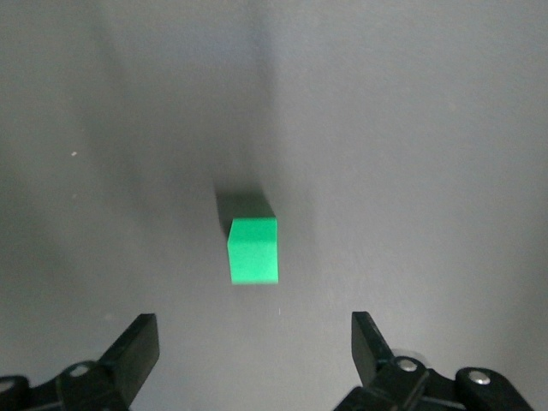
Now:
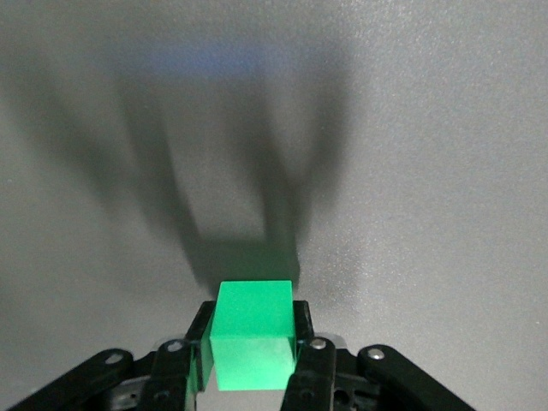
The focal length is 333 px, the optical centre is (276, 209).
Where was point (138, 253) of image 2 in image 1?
[181, 205]
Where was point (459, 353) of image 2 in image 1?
[388, 260]
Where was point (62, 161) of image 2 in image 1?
[138, 149]
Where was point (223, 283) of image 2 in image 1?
[234, 219]
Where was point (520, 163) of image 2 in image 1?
[398, 133]
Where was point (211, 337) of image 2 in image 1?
[228, 244]
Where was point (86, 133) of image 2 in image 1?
[152, 132]
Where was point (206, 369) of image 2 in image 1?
[229, 263]
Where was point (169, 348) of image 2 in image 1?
on the gripper
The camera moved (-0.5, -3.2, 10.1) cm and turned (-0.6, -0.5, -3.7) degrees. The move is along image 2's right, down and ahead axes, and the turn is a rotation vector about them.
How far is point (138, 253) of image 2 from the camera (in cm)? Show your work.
Match in image 1: (181, 205)
Lens distortion: small
With the camera's turn undone = (181, 205) rotated by (0.6, 0.5, 3.7) degrees = (185, 196)
Disparity in y = 196 - 253 = -57 px
Pixels from centre = 196 - 209 = -13 px
Depth = (focal length * move down - pixels from centre * move ahead) / disparity = (333 * (-3.2) - (-13) * 10.1) / (-57) = (-1065.6 - (-131.3)) / (-57) = -934.3 / (-57) = 16.4 cm
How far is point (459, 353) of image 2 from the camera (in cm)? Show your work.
Match in image 1: (388, 260)
Lens distortion: small
With the camera's turn undone = (388, 260) rotated by (0.6, 0.5, 3.7) degrees = (388, 264)
Disparity in y = 264 - 353 = -89 px
Pixels from centre = 264 - 209 = 55 px
Depth = (focal length * move down - pixels from centre * move ahead) / disparity = (333 * (-3.2) - 55 * 10.1) / (-89) = (-1065.6 - 555.5) / (-89) = -1621.1 / (-89) = 18.2 cm
